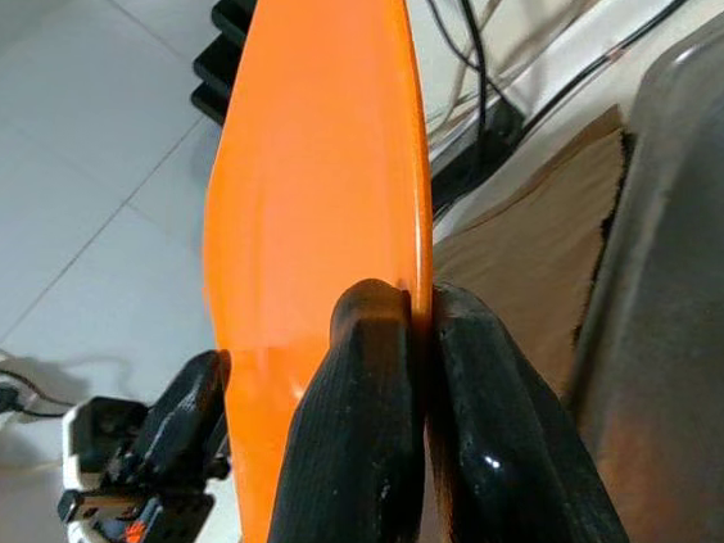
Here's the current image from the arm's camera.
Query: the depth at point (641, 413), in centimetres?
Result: I'd estimate 20.5 cm.
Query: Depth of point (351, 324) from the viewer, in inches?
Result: About 3.0 in from the camera.
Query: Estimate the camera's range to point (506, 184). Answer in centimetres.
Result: Roughly 43.1 cm.
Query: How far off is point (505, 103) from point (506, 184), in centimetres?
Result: Roughly 8.2 cm in a straight line.
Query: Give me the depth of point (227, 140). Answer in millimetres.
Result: Around 254 mm.
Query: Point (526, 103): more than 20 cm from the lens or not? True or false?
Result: true
